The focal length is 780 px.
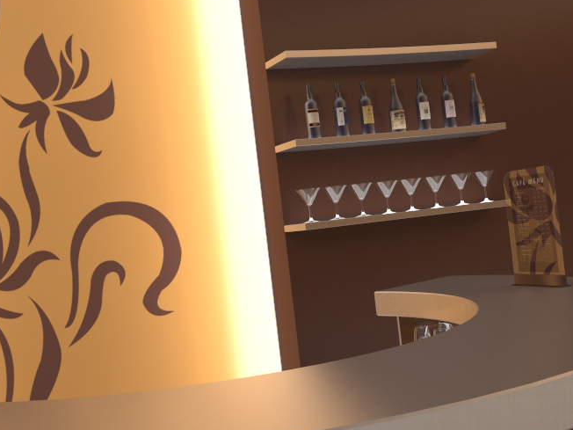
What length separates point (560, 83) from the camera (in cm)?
471

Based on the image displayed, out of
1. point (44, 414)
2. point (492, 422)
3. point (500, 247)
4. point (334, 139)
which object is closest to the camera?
point (492, 422)

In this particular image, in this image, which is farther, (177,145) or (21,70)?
(177,145)

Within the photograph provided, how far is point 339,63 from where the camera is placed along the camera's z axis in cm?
423

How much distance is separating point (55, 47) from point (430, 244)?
237 centimetres

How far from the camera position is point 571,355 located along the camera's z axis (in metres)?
1.54

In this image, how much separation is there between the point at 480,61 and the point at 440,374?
3.42 metres

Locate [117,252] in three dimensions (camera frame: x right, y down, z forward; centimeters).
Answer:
(-96, 22, 440)

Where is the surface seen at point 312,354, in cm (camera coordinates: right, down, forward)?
(14, 74, 415)

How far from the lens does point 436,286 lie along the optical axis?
3.16 m

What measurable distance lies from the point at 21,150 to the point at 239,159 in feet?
4.43

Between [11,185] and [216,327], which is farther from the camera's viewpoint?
[216,327]

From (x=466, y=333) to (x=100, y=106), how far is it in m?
3.03

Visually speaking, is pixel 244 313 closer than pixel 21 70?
No

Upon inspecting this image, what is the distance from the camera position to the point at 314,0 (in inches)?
168

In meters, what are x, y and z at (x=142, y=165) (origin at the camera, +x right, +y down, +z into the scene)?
(-0.84, -0.29, 4.52)

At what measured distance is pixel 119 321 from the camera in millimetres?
4373

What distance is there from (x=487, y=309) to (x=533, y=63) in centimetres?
277

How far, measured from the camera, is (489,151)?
4.59 metres

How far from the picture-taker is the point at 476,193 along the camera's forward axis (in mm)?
4557

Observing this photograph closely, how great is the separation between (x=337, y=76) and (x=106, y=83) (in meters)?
1.31

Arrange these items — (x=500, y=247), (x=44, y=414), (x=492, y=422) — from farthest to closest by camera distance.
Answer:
1. (x=500, y=247)
2. (x=44, y=414)
3. (x=492, y=422)

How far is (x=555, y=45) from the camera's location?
471 cm
